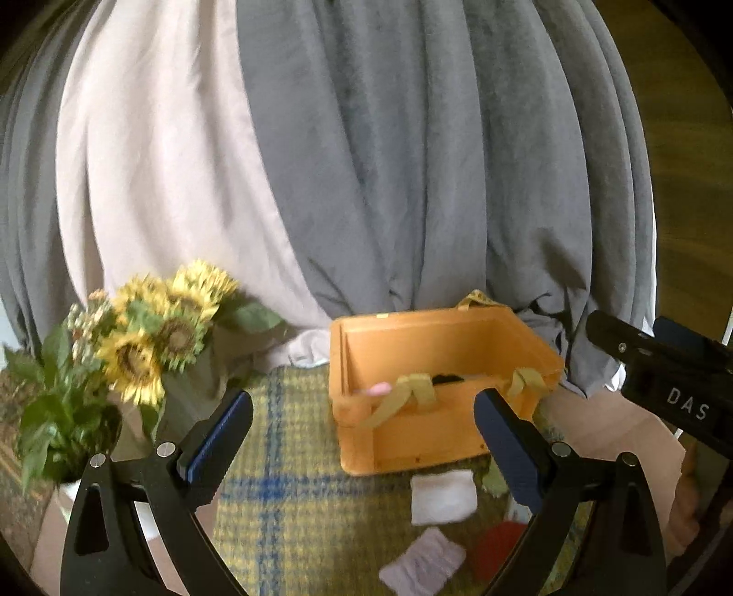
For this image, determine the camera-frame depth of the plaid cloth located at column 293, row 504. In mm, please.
About 280 millimeters.

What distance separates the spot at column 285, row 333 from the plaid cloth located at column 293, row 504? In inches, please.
About 13.0 inches.

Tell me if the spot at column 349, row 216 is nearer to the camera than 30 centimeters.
Nope.

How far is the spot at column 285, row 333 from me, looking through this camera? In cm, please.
About 53.7 centimeters.

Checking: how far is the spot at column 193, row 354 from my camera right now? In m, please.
About 0.260 meters.

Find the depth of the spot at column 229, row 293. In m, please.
About 0.378 meters.

